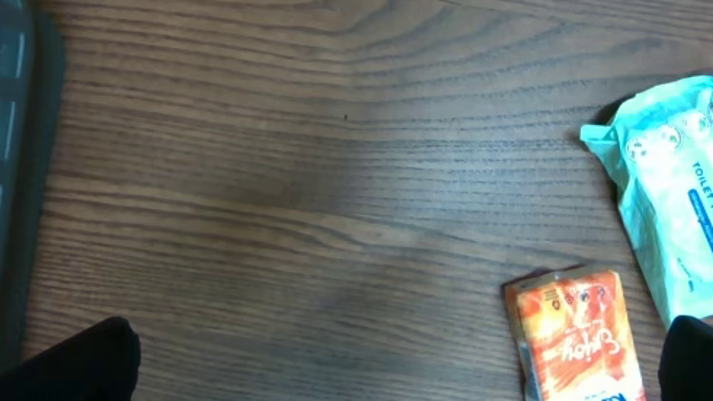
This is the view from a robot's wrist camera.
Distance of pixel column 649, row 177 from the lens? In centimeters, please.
roughly 21.7 cm
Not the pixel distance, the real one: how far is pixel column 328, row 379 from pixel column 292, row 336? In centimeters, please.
roughly 3.0 cm
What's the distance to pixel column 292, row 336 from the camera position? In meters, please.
roughly 0.256 m
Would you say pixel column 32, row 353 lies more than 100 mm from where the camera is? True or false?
true
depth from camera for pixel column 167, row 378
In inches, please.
roughly 10.3 in
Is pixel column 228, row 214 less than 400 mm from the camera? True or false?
true
